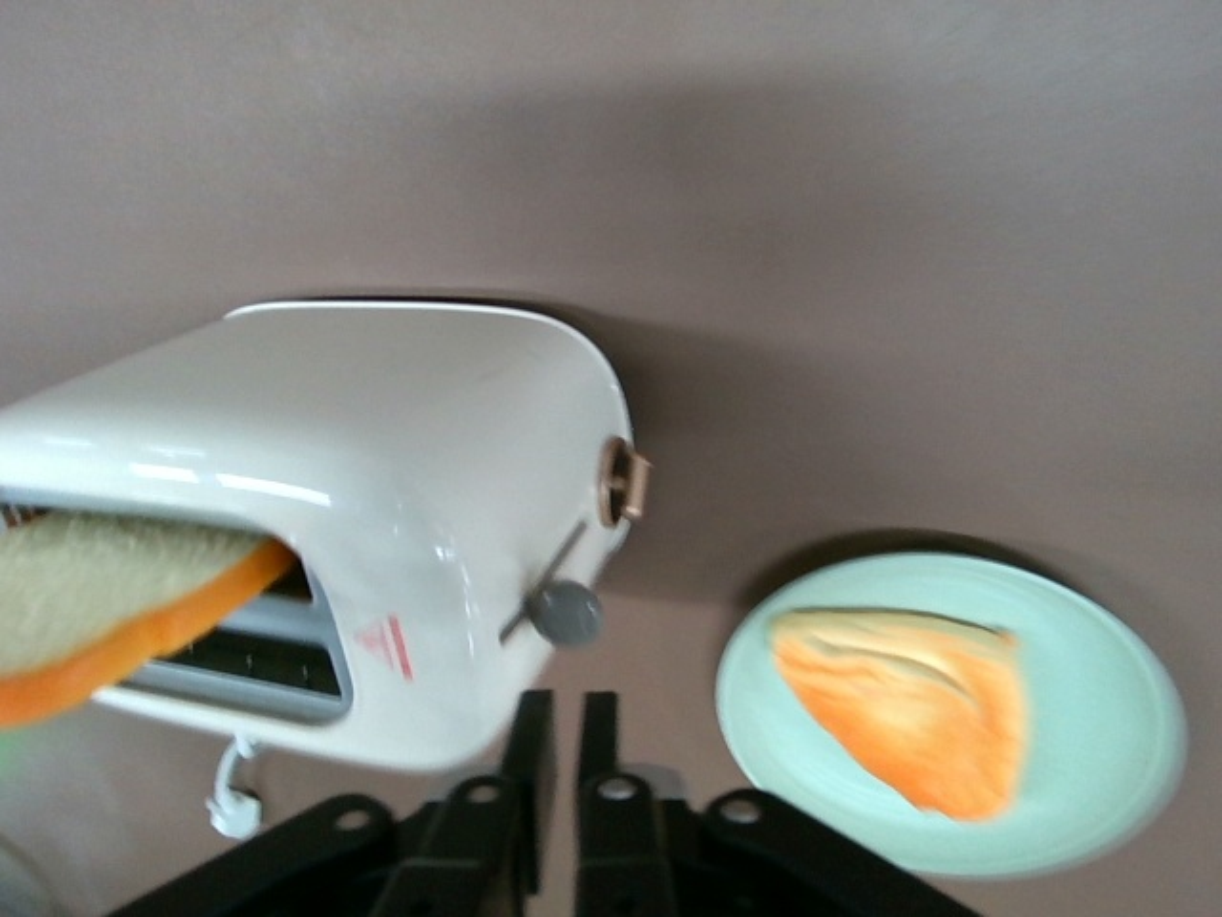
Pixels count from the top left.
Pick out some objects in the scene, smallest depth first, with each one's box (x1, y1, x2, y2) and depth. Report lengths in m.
- bread slice: [0, 512, 296, 726], 0.205 m
- white toaster: [0, 300, 645, 770], 0.215 m
- bread slice: [771, 608, 1029, 820], 0.321 m
- light green plate: [716, 554, 1186, 877], 0.338 m
- white power plug: [206, 736, 262, 841], 0.583 m

